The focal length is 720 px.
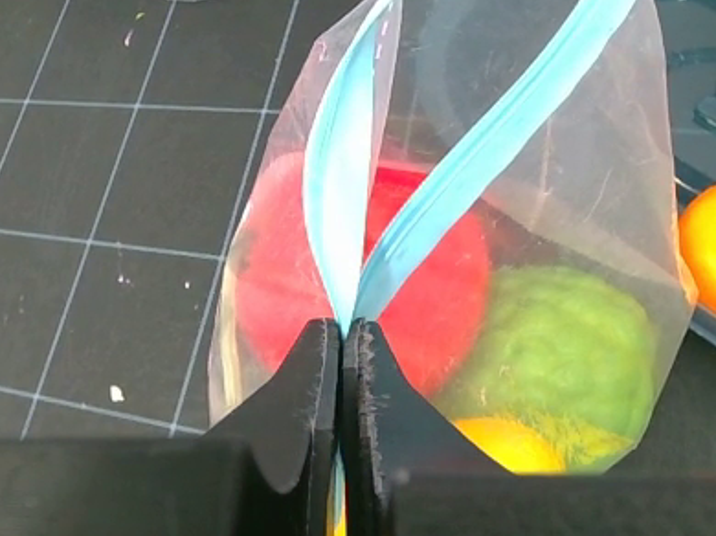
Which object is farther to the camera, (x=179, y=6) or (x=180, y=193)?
(x=179, y=6)

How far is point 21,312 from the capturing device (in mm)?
487

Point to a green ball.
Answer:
(564, 351)

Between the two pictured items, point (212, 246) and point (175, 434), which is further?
point (212, 246)

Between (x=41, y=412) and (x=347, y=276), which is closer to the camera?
(x=347, y=276)

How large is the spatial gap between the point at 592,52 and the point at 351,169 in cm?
5.4

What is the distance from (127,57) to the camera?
542 millimetres

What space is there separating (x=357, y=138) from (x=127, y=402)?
35.3 centimetres

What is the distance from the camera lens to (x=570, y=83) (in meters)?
0.143

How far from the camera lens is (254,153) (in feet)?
1.576

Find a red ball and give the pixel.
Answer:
(412, 278)

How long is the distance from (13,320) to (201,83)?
0.687ft

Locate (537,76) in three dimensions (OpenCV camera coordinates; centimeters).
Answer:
(3.5, -3.7, 13.9)

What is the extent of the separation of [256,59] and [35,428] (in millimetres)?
288

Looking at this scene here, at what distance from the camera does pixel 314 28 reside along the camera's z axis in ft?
1.647

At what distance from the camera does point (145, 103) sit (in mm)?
521

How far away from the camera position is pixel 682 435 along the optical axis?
35.4cm

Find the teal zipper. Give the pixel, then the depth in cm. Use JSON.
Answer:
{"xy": [500, 122], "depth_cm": 13.7}

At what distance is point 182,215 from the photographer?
0.479 metres

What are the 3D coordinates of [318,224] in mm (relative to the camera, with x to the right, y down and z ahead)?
(-7, -8, 136)
